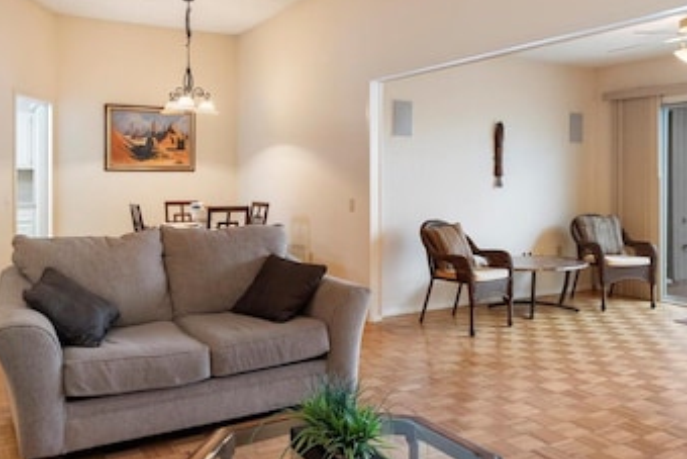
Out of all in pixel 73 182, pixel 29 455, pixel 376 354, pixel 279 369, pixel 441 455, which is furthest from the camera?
pixel 73 182

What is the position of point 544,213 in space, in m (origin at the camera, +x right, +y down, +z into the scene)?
(2.26, -0.20, 6.81)

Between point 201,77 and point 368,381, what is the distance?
191 inches

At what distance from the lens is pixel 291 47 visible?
6323 millimetres

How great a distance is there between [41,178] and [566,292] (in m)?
5.96

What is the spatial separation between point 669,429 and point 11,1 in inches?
246

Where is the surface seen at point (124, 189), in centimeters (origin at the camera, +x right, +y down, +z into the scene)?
(-260, -49, 689)

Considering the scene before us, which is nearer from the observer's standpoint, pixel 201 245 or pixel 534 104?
pixel 201 245

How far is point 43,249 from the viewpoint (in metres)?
3.18

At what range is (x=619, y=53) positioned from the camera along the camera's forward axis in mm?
6196

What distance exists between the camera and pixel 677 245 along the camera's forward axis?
21.9ft

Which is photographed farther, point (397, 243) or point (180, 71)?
point (180, 71)

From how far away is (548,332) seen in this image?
5213 mm

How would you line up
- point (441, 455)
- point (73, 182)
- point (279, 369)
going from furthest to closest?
1. point (73, 182)
2. point (279, 369)
3. point (441, 455)

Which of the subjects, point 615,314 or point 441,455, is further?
point 615,314

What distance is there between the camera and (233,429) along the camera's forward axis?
2.18 meters

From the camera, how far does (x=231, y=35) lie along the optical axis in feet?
24.3

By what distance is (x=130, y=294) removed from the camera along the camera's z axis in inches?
130

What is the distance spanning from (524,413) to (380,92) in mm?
3008

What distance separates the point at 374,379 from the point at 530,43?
93.0 inches

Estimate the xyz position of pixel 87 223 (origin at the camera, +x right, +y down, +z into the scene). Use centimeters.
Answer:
(-295, -8, 670)

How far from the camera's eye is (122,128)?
6.80 m

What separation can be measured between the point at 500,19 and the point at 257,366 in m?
2.69
